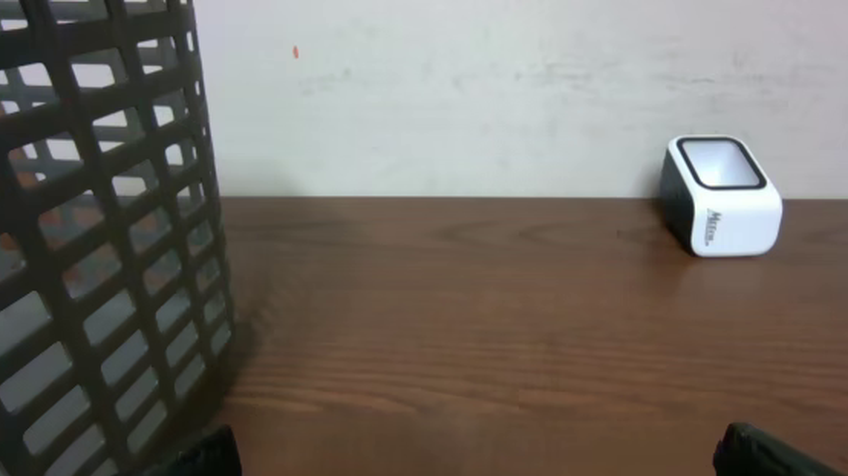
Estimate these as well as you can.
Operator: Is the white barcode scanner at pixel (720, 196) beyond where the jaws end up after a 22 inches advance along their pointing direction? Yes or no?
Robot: No
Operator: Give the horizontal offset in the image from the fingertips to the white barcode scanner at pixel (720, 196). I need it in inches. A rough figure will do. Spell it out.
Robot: Right nine inches
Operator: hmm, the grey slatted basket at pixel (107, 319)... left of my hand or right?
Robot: Left
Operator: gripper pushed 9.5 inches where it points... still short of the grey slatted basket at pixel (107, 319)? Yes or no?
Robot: No
